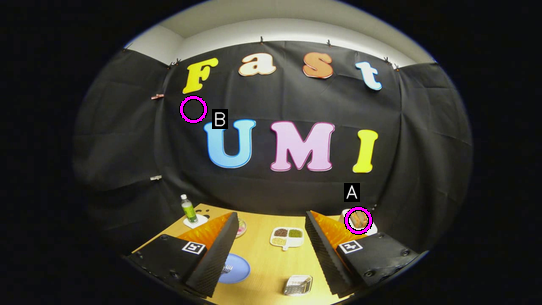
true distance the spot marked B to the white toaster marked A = 43.4 in
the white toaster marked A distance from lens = 16.3 in
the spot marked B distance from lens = 28.8 in
